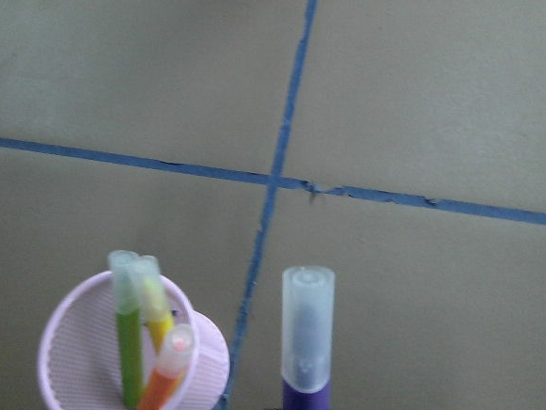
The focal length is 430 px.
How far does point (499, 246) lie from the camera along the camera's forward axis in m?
0.334

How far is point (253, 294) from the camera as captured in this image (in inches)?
13.37

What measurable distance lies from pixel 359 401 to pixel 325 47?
0.324m

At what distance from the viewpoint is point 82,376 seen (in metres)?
0.257

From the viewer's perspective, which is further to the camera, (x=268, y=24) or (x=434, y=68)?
(x=268, y=24)

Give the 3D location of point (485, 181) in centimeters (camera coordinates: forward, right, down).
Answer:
(35.8, 17.4, -2.0)

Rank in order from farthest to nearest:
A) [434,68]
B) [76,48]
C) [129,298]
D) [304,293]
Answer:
[76,48] → [434,68] → [129,298] → [304,293]

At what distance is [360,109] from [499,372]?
23.9 cm

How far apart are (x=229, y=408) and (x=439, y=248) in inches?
7.73

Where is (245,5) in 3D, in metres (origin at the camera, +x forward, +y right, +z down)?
(0.477, -0.030, -0.220)

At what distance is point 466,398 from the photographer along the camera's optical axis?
294mm

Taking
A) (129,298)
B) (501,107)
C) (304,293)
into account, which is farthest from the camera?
(501,107)

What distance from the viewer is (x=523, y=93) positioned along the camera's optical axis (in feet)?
1.276

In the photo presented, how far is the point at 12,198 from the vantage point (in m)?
0.404

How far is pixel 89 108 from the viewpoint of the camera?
44.0 centimetres

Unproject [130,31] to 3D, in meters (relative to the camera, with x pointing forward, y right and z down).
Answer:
(0.481, -0.159, -0.193)

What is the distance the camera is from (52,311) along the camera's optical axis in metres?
0.352

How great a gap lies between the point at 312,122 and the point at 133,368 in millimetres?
254

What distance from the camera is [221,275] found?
1.144 ft

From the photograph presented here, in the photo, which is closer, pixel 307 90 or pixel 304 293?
pixel 304 293

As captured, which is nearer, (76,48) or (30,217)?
(30,217)

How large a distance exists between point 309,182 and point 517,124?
0.609 ft

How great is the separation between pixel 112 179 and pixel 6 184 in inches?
4.24
